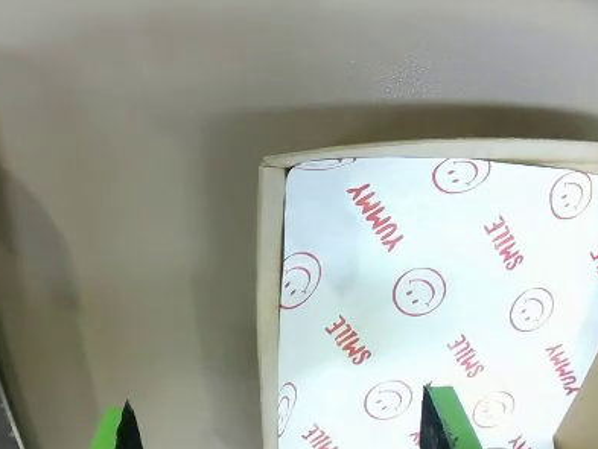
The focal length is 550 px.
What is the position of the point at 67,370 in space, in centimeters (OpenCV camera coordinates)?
(-7.9, 4.9, 17.2)

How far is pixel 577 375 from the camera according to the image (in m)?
0.191

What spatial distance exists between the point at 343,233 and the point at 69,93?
0.089 meters

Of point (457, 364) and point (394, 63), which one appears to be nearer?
point (394, 63)

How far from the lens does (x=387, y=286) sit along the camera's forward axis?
171 mm

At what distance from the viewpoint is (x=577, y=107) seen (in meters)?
0.161

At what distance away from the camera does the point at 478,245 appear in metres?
0.169

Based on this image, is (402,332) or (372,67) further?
(402,332)

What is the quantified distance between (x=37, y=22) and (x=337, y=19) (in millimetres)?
84

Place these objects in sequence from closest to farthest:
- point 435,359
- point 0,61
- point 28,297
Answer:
point 0,61
point 28,297
point 435,359

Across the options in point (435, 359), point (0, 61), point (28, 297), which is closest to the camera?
point (0, 61)

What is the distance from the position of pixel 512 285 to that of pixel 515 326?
0.017m

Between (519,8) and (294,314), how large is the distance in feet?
0.385

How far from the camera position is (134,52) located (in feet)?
0.468

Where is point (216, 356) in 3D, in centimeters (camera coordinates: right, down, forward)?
(-2.7, 4.3, 17.6)

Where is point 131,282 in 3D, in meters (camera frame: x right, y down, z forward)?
(-0.052, 0.018, 0.164)

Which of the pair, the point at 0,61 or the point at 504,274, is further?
the point at 504,274

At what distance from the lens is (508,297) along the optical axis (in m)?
0.178

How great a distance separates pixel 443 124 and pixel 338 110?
32mm

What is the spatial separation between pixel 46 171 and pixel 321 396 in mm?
116

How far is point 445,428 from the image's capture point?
115mm

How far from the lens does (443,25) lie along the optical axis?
0.149 meters

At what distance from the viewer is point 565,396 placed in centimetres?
19.5
